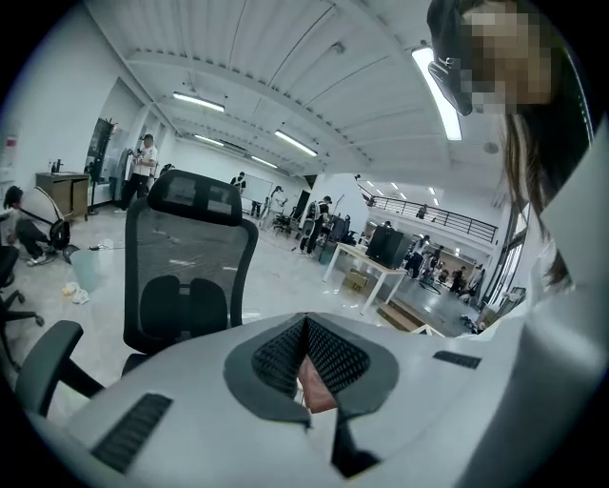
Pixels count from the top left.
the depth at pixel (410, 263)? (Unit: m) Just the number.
4.00
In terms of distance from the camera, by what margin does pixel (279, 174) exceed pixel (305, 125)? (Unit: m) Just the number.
2.74
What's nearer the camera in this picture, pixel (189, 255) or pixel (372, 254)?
pixel (189, 255)
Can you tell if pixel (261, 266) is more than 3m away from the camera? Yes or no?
No.
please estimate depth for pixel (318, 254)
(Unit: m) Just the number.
4.14
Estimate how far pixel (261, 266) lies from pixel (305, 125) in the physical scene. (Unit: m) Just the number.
3.30
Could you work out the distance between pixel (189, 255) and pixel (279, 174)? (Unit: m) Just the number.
5.92
